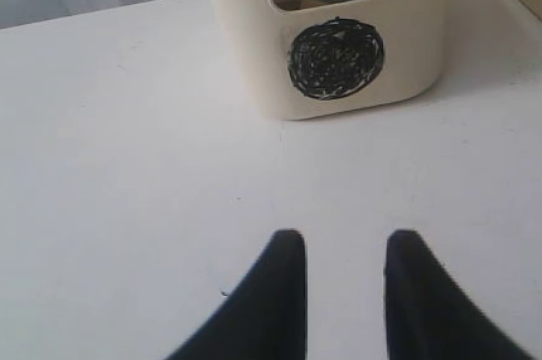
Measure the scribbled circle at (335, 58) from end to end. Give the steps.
Actual size ≈ 7.2 cm
Endpoints: (290, 74), (382, 42)
Size in pixels = sqrt((382 - 290)^2 + (74 - 42)^2) = 97 px
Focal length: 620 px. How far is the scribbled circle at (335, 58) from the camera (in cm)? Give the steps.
Depth = focal length * actual size / size in pixels = 620 * 7.2 / 97 = 46.0 cm
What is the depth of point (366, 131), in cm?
47.1
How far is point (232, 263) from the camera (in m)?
0.38
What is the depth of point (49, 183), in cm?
47.4
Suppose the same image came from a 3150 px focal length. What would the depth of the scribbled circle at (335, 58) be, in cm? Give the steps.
Depth = focal length * actual size / size in pixels = 3150 * 7.2 / 97 = 233.8 cm
